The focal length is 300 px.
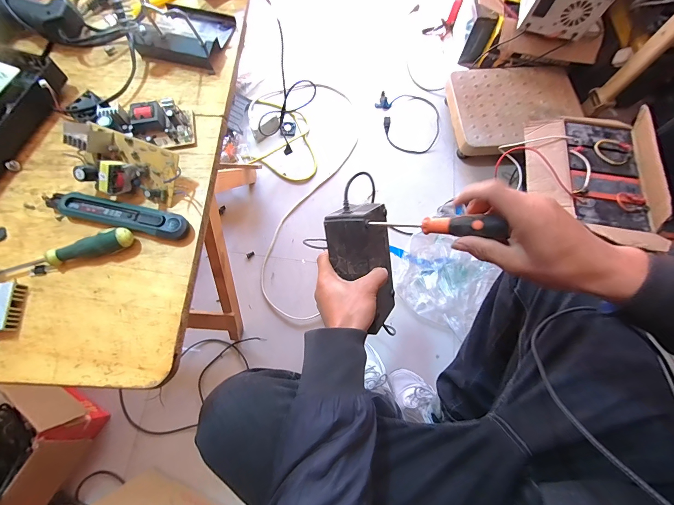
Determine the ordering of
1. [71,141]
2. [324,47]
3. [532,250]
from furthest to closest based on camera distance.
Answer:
[324,47], [71,141], [532,250]

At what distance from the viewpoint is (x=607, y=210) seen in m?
0.75

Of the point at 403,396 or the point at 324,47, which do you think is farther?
the point at 324,47

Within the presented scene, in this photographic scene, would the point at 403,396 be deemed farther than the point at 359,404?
Yes

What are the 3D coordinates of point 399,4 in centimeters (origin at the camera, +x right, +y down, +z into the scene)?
(25.9, -103.6, 127.2)

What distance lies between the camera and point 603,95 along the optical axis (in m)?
0.96

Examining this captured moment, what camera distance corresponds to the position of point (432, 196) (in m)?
0.98

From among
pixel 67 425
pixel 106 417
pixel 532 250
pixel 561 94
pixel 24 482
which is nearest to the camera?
pixel 532 250

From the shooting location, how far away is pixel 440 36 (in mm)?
1162

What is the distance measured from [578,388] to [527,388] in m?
0.06

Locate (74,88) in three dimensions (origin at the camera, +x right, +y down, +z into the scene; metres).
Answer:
(-0.350, -0.219, 0.405)

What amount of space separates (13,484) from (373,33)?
1.69m

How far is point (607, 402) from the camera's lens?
377 millimetres

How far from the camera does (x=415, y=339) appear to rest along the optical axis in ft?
2.77

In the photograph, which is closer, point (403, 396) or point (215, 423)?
point (215, 423)

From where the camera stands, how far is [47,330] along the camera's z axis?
312mm

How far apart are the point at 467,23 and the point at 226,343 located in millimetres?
1320

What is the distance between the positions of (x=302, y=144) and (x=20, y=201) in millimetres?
774

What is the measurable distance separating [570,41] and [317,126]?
2.679 ft

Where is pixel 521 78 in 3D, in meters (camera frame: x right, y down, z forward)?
(0.613, -0.579, 1.013)

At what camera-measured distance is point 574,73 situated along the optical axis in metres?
1.00

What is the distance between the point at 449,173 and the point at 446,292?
0.41 meters

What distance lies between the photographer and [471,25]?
3.486 ft
